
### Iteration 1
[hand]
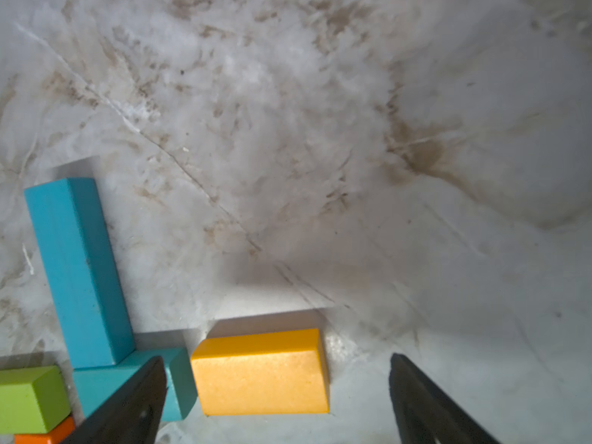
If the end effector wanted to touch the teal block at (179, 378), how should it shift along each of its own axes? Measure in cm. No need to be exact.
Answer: left: 5 cm / down: 3 cm / forward: 2 cm
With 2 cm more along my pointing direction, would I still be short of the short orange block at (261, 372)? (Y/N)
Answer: N
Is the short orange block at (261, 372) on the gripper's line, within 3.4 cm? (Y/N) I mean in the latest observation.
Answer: Y

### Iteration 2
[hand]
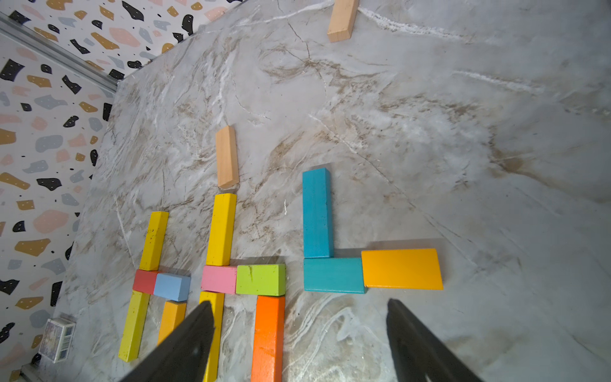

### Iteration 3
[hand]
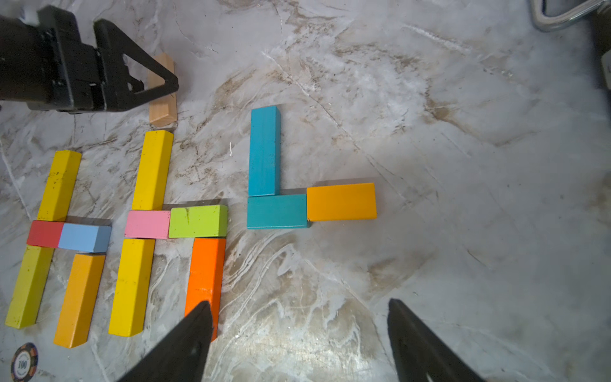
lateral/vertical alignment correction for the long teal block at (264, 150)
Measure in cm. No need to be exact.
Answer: left: 4 cm / up: 2 cm

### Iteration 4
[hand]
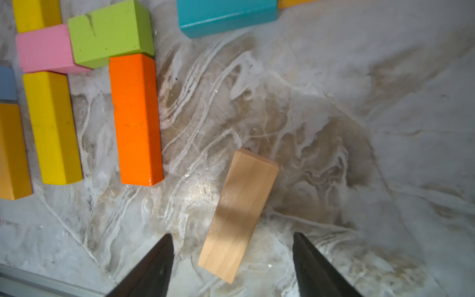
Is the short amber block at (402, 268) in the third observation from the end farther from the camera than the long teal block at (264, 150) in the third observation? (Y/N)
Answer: N
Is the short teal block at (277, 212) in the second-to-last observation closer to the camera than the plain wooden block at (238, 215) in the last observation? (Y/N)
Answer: N
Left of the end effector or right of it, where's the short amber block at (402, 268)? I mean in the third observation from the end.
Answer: right
